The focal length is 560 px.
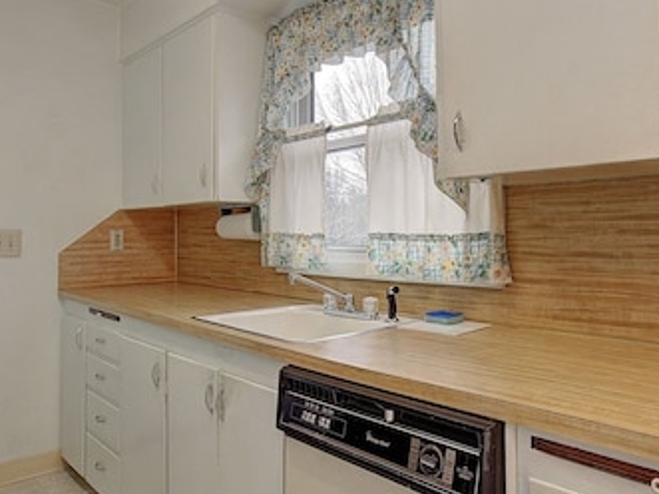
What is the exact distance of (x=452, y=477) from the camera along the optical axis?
38.3 inches

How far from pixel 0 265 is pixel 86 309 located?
52 cm

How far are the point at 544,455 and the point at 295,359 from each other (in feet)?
2.11

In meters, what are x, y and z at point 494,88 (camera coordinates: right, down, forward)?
(0.39, -0.37, 1.28)

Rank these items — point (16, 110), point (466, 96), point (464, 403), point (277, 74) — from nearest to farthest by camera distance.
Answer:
1. point (464, 403)
2. point (466, 96)
3. point (277, 74)
4. point (16, 110)

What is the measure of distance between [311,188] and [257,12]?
81 centimetres

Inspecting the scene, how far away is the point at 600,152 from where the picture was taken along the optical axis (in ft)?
3.58

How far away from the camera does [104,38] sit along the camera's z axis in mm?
3071

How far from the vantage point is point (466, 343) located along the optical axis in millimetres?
1407

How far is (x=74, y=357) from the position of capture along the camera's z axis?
2.72 meters

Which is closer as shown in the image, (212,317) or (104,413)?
(212,317)

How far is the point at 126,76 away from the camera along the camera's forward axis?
309 centimetres

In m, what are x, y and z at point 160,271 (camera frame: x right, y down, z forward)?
(-0.96, 0.14, 3.29)

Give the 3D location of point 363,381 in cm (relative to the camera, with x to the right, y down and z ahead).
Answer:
(8, 29, 119)

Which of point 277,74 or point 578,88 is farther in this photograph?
point 277,74

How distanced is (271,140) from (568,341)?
150cm

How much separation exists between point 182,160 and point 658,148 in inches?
81.5

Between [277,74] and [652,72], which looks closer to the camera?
[652,72]

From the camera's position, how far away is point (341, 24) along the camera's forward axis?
206 centimetres

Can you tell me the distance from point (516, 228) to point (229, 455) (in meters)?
1.06

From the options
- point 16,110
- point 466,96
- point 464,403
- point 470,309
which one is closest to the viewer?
point 464,403

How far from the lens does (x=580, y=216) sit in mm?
1464

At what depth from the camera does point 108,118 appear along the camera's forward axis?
3100 millimetres
